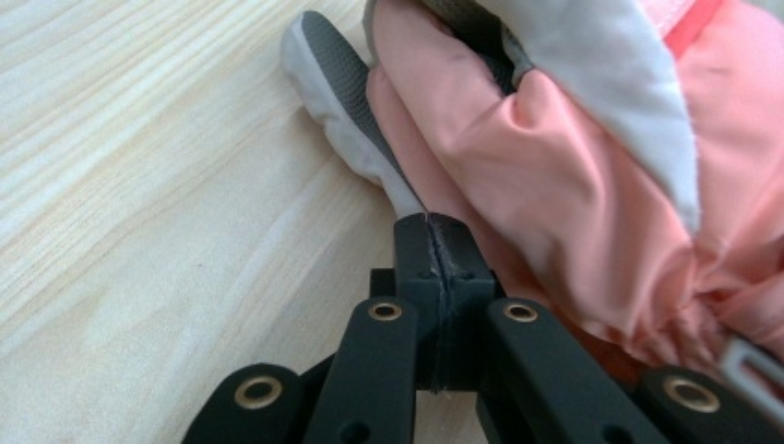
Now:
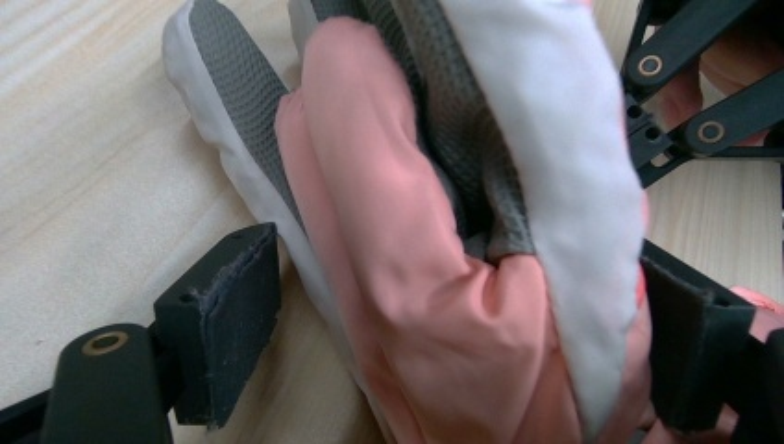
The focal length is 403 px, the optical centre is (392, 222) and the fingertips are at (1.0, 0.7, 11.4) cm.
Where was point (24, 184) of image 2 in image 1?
[189, 156]
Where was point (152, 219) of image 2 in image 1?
[274, 182]
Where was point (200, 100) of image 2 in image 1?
[311, 84]
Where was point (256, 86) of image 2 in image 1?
[351, 69]
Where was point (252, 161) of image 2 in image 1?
[352, 124]
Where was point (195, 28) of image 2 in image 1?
[305, 31]
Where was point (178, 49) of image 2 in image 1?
[293, 48]
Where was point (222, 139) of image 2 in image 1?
[329, 110]
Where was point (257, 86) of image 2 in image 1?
[352, 69]
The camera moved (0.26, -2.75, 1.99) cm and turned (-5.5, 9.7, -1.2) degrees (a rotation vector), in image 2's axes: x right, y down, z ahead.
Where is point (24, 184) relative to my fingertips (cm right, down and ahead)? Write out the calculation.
Same point in image 1: (189, 156)
Lens distortion: small
With the camera's turn undone = (189, 156) rotated by (5.5, -9.7, 1.2) degrees = (90, 100)
Parallax in y = 100 - 184 = -84 px
Pixels from centre = 100 - 222 = -122 px
Depth = (focal length · move down - pixels from centre · move ahead) / parallax = (403 · (-2.75) - (-122) · 1.99) / (-84) = (-1108.25 - (-242.78)) / (-84) = -865.47 / (-84) = 10.3 cm
Right of the camera = (x - centre x) · depth / focal length = (24 - 392) · 10.3 / 403 = -9.4 cm
Down from the camera = (y - centre y) · depth / focal length = (184 - 222) · 10.3 / 403 = -1.0 cm
From the fingertips = (right, down, depth) - fingertips = (-9.4, -1.0, 10.3) - (1.0, 0.7, 11.4) = (-10.4, -1.7, -1.1) cm
Between the fingers? no
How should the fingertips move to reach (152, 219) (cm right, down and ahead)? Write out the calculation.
Same point in image 1: (274, 182)
Lens distortion: small
With the camera's turn undone = (274, 182) rotated by (5.5, -9.7, 1.2) degrees = (194, 135)
Parallax in y = 135 - 219 = -84 px
Pixels from centre = 135 - 222 = -87 px
Depth = (focal length · move down - pixels from centre · move ahead) / parallax = (403 · (-2.75) - (-87) · 1.99) / (-84) = (-1108.25 - (-173.13)) / (-84) = -935.12 / (-84) = 11.1 cm
Right of the camera = (x - centre x) · depth / focal length = (152 - 392) · 11.1 / 403 = -6.6 cm
Down from the camera = (y - centre y) · depth / focal length = (219 - 222) · 11.1 / 403 = -0.1 cm
From the fingertips = (right, down, depth) - fingertips = (-6.6, -0.1, 11.1) - (1.0, 0.7, 11.4) = (-7.6, -0.8, -0.3) cm
Between the fingers? no
